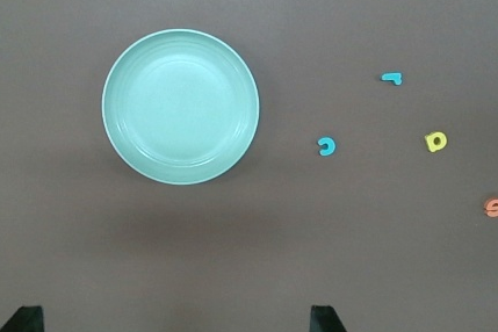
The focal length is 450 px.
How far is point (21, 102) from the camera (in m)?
0.590
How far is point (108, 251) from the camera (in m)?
0.636
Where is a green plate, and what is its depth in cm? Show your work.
Location: (181, 102)
Opposite edges: (102, 106), (258, 106)
Span in the image = 258 - 102 = 156 px
Physical span ~ 19.6 cm
Depth = focal length * physical span / span in the image = 450 * 19.6 / 156 = 56.5 cm
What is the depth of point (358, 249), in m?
0.638
